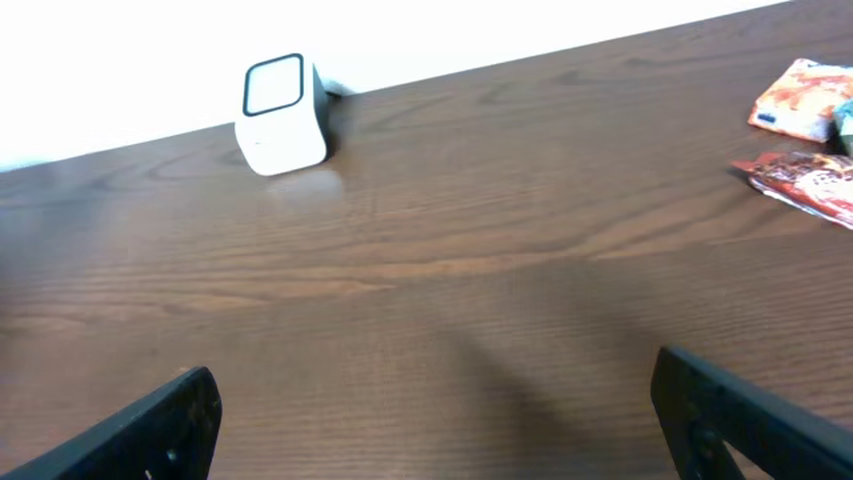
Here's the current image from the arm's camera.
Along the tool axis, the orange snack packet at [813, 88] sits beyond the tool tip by 27.3 cm.
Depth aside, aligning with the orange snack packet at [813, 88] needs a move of 29.4 cm to the right and 3.9 cm up.
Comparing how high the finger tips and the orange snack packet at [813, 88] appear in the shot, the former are lower.
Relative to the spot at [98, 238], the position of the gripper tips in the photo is lower.
